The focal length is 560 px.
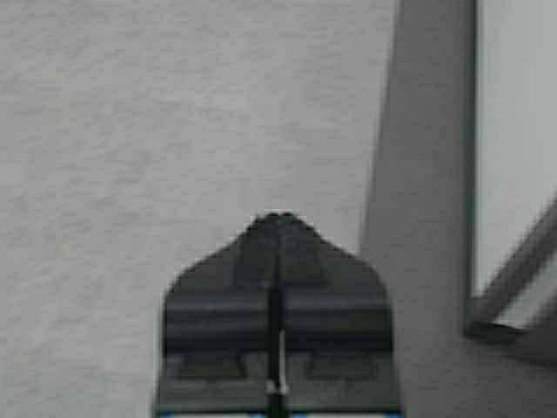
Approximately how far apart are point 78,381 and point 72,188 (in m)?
0.375

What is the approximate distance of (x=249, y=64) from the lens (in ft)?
4.267

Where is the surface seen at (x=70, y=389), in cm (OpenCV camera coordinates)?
(-35.2, 29.6, 84.5)

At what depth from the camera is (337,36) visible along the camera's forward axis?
1390 mm

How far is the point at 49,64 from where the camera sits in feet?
4.085

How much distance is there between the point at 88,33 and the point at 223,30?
31.7 centimetres

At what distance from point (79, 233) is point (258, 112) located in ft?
1.466

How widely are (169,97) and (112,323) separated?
0.523 metres

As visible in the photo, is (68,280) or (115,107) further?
(115,107)

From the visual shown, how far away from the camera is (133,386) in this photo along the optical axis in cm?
85.6

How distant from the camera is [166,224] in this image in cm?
103.0

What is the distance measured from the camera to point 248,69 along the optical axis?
129.0 centimetres

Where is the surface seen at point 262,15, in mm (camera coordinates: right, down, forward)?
(-102, -455, 1410)

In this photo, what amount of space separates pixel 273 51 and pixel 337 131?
0.281 m

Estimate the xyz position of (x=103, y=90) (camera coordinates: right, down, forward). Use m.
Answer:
(-0.435, -0.230, 1.214)

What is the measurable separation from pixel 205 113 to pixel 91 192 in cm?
29.3

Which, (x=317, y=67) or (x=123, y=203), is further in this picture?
(x=317, y=67)

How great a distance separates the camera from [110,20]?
1.352 meters

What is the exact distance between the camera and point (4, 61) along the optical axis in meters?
1.242

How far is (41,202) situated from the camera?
103.5 centimetres
